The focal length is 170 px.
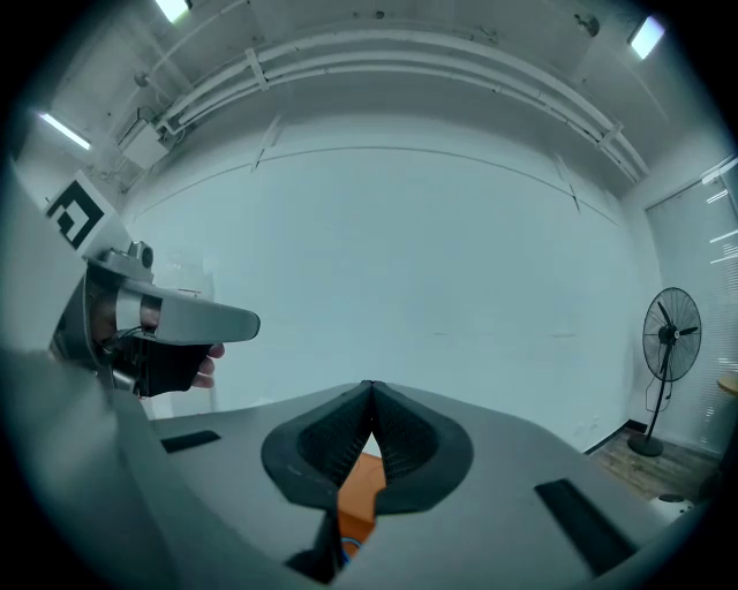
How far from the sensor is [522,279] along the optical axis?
0.738 m

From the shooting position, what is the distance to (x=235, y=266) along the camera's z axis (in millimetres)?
814

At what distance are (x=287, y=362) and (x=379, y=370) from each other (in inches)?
16.81

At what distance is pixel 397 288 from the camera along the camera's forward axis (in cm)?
77.1

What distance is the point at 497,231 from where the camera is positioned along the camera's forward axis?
0.782 metres

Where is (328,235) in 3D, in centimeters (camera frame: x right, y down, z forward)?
(-21.2, -29.1, 81.6)

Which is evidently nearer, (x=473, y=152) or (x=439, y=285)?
(x=439, y=285)

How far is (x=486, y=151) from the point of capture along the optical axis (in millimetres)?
868

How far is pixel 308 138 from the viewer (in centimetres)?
93.7

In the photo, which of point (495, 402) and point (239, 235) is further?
point (239, 235)

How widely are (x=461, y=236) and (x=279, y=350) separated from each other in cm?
104.5

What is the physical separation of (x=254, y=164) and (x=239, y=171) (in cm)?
13.2

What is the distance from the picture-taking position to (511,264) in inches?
29.66

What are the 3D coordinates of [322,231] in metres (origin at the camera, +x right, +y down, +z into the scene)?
(-0.243, -0.318, 0.820)

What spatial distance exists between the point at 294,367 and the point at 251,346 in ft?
0.830

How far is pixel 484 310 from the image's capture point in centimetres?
73.2

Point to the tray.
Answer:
(361, 491)
